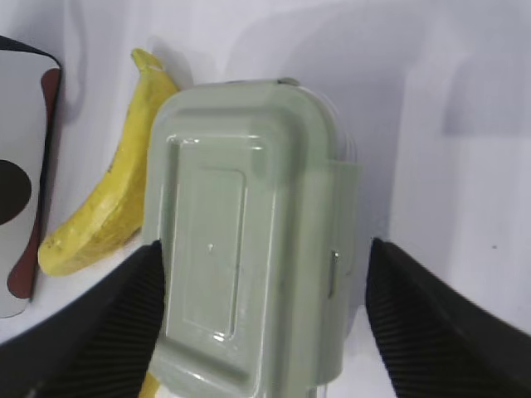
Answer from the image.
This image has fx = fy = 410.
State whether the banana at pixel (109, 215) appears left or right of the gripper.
Left, as far as I can tell.
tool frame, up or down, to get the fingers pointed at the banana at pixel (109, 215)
Go down.
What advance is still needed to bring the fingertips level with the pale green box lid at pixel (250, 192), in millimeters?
That'd be 47mm.
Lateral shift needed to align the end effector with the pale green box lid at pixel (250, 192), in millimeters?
4mm left, approximately.
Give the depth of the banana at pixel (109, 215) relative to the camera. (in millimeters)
Its depth is about 257mm.
